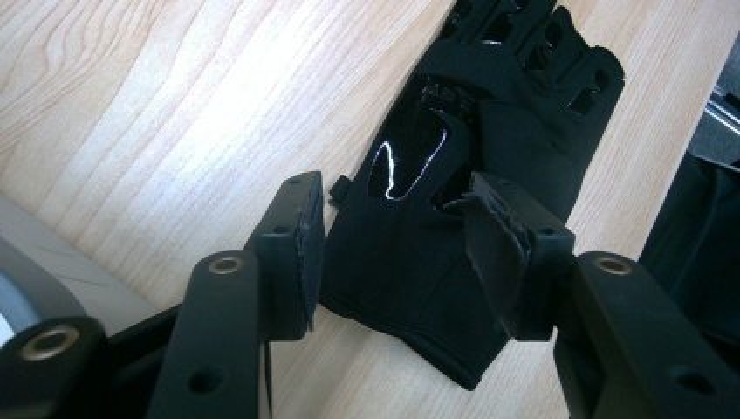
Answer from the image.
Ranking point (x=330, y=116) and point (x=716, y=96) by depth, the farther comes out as point (x=716, y=96).
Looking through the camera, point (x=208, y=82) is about 0.177 m away.
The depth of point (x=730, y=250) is 0.210 m.
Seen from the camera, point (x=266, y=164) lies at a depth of 0.171 m.
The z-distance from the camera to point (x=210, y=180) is 0.166 m.
